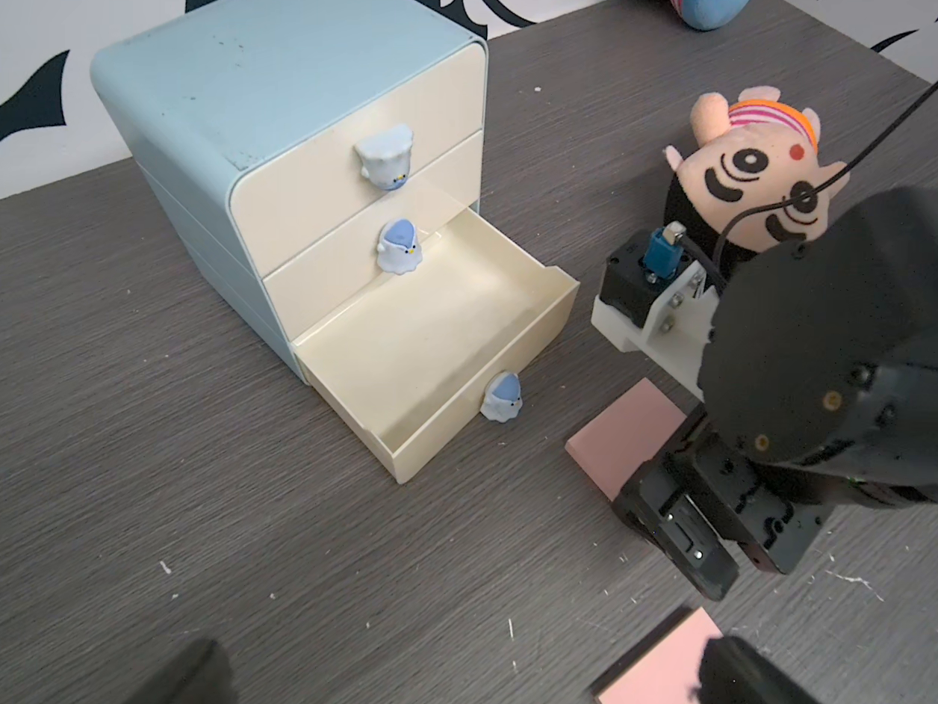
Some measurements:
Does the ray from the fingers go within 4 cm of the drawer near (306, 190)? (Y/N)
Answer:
N
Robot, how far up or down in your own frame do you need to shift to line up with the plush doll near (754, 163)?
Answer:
5.9 cm up
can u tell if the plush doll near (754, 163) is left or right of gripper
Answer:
right
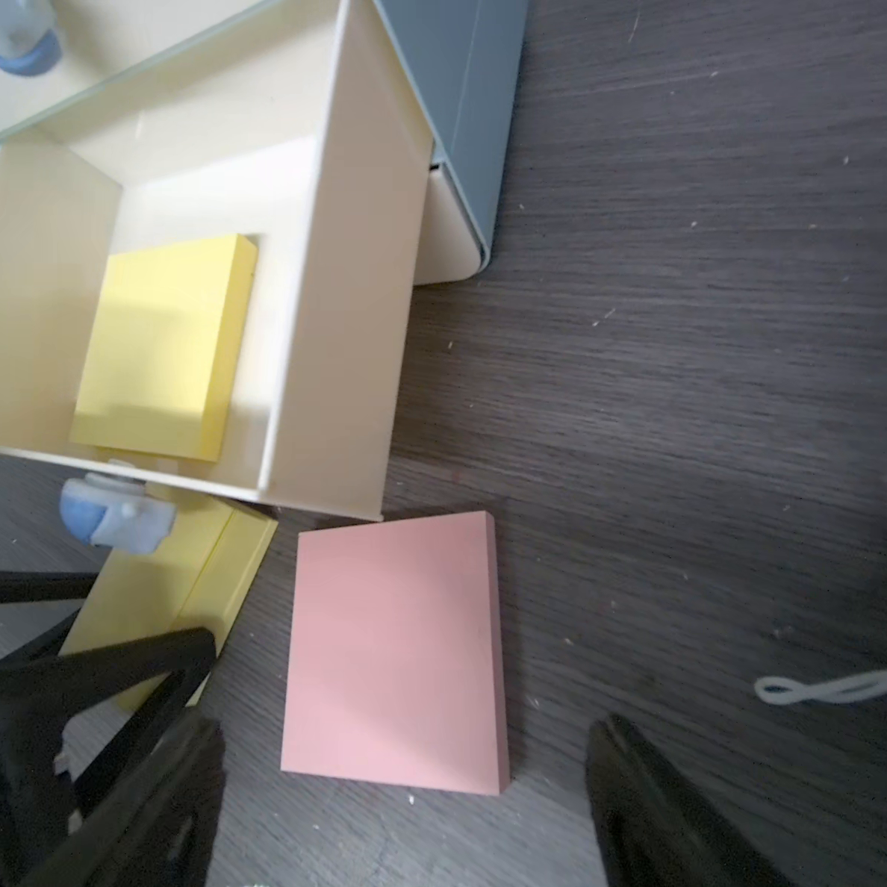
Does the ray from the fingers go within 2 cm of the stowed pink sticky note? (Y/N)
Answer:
N
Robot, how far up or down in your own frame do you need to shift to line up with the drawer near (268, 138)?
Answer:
10.2 cm up
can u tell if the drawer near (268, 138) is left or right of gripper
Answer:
left
